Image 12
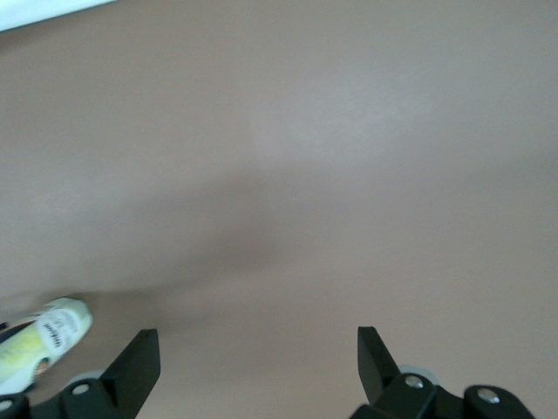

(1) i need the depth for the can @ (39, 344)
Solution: 42.0 cm, roughly.
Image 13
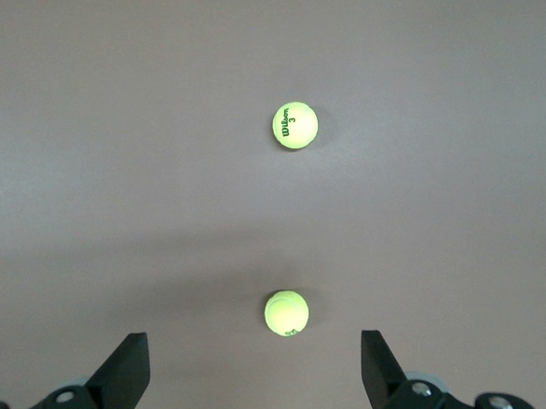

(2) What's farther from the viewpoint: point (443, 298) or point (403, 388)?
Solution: Point (443, 298).
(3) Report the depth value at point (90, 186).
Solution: Close to 58.6 cm.
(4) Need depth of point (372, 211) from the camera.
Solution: 58.5 cm.
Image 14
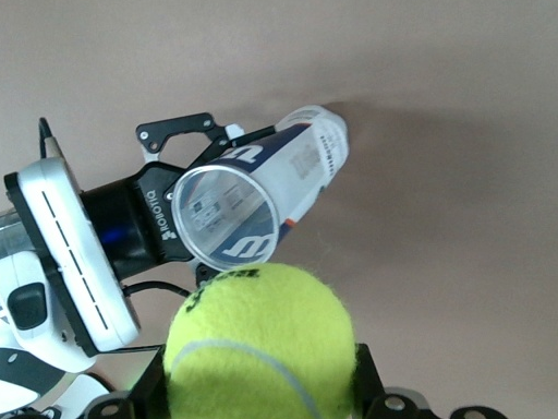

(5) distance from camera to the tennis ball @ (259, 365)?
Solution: It's roughly 12.4 cm from the lens.
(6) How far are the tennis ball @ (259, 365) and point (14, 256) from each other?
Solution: I get 26.3 cm.
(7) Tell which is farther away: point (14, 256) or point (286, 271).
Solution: point (14, 256)
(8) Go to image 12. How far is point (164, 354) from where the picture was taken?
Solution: About 55.1 cm.
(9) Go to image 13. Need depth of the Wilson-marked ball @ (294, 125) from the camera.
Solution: Looks like 51.8 cm.
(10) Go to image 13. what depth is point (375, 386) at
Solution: Estimated at 12.7 cm.
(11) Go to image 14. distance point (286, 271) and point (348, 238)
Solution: They're about 34.4 cm apart.
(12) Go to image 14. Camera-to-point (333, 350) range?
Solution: That's 13.3 cm.
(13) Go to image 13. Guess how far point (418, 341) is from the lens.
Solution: It's 59.9 cm away.
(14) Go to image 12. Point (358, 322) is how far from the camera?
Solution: Roughly 52.7 cm.
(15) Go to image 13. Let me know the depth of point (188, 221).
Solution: I'd say 58.9 cm.
